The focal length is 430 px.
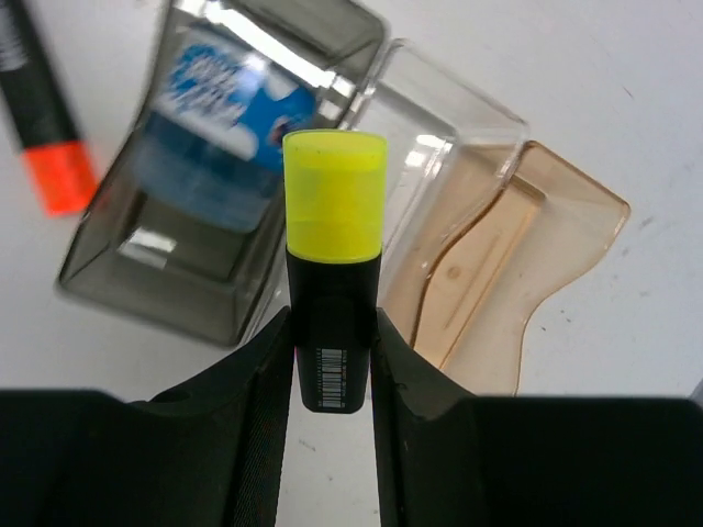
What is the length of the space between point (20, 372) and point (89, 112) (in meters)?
0.154

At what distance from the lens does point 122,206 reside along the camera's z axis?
23.0 cm

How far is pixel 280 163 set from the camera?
19.0 centimetres

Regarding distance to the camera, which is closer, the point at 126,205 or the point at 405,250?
the point at 126,205

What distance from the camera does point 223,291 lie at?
10.09 inches

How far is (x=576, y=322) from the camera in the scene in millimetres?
331

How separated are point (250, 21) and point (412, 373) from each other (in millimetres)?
204

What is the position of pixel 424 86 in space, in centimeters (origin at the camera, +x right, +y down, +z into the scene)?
(4.2, -10.7, 24.9)

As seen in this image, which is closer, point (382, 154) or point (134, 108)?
point (382, 154)

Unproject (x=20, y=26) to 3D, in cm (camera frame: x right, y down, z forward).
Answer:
(-14.7, -10.8, 18.9)

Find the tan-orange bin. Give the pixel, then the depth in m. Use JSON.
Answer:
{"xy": [571, 220], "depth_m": 0.302}

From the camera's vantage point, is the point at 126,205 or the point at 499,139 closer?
the point at 126,205

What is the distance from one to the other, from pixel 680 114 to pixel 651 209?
0.066m

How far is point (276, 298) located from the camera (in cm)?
26.5

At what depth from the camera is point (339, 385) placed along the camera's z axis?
154 mm

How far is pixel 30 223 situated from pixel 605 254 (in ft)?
1.216

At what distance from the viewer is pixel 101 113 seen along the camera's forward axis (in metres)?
0.215

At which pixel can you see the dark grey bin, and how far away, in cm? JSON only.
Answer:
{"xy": [122, 286], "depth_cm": 24.4}

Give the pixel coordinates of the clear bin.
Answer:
(439,122)

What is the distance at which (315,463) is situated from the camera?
315mm
